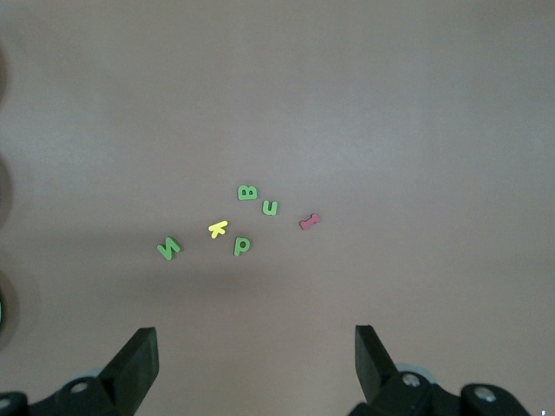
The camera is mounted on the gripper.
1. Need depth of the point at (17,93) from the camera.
That's 560 mm.
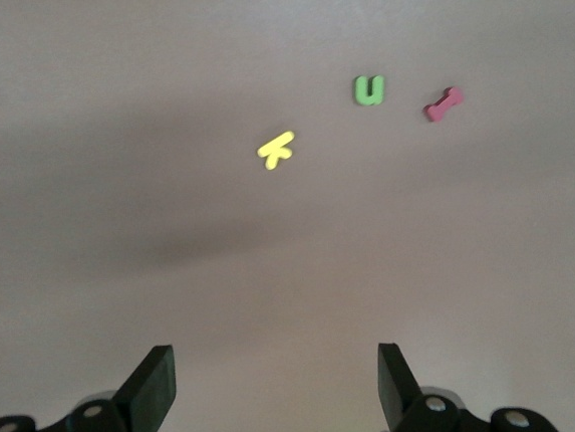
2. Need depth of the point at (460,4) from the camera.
That's 317 mm.
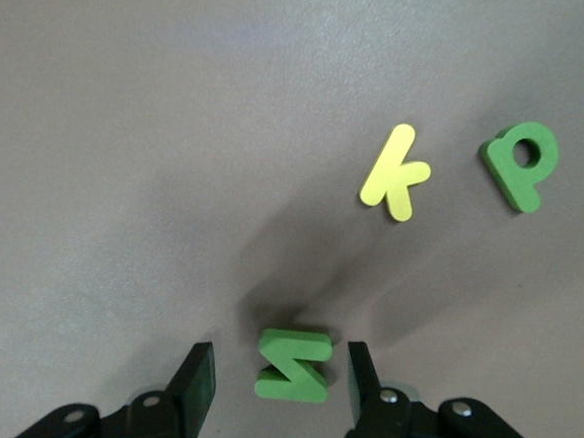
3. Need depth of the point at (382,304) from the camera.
That's 168 mm.
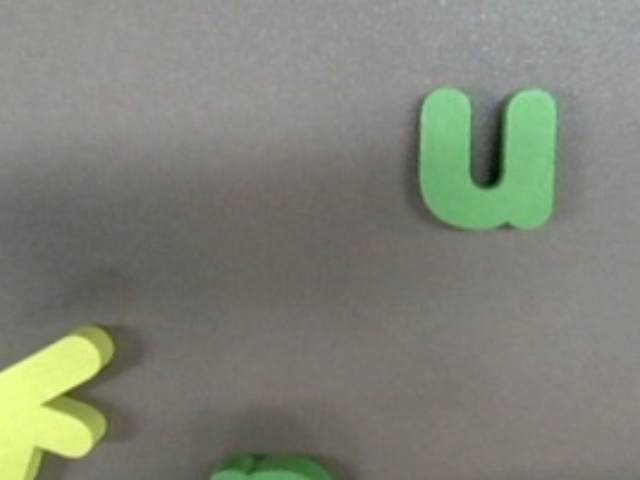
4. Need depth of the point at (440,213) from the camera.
That's 160 mm.
